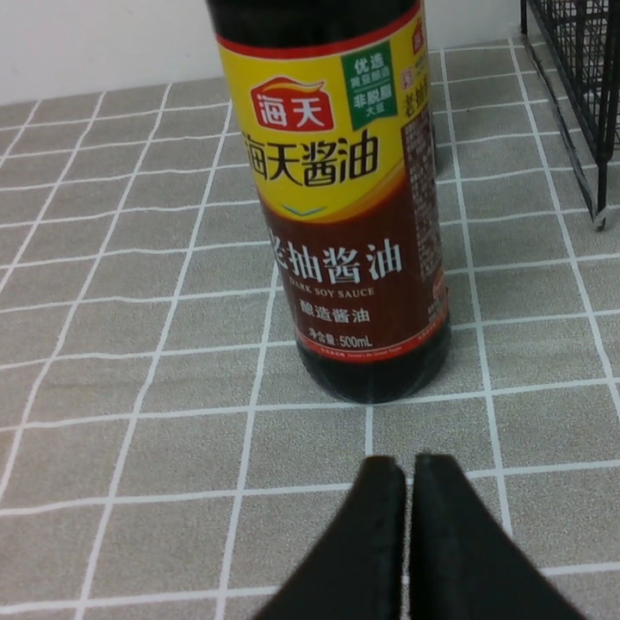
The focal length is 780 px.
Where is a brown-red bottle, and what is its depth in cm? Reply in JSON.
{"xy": [352, 215], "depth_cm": 24.6}
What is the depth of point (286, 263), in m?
0.273
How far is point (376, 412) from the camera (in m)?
0.306
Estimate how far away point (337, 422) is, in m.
0.304
